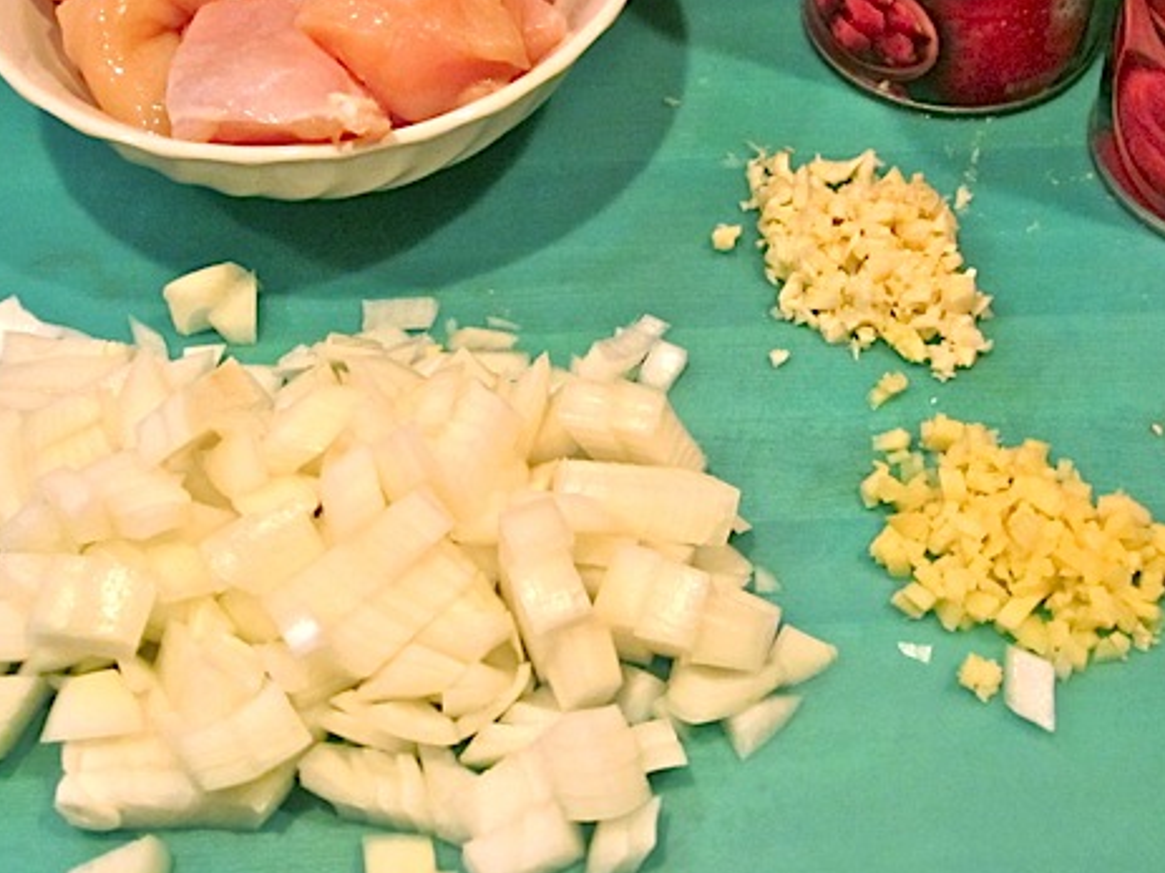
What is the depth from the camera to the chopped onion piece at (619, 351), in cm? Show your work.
Opposite edges: (587, 378), (658, 318)
Physical span across the view ≈ 2.0 cm
Span in the image = sqrt((658 - 587)^2 + (378 - 318)^2) = 93 px
Focal length ≈ 2040 px
Depth = focal length * physical span / span in the image = 2040 * 2.0 / 93 = 43.9 cm
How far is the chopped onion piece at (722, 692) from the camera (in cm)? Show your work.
Opposite edges: (667, 684), (779, 684)
Physical span across the view ≈ 2.1 cm
Span in the image = 779 - 667 = 112 px
Depth = focal length * physical span / span in the image = 2040 * 2.1 / 112 = 38.2 cm
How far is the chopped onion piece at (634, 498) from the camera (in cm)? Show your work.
Opposite edges: (552, 491), (738, 513)
Physical span across the view ≈ 3.6 cm
Span in the image = sqrt((738 - 552)^2 + (513 - 491)^2) = 187 px
Depth = focal length * physical span / span in the image = 2040 * 3.6 / 187 = 39.3 cm
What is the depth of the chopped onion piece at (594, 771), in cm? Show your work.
Opposite edges: (574, 710), (603, 822)
Physical span across the view ≈ 2.1 cm
Span in the image = sqrt((603 - 574)^2 + (822 - 710)^2) = 116 px
Depth = focal length * physical span / span in the image = 2040 * 2.1 / 116 = 36.9 cm
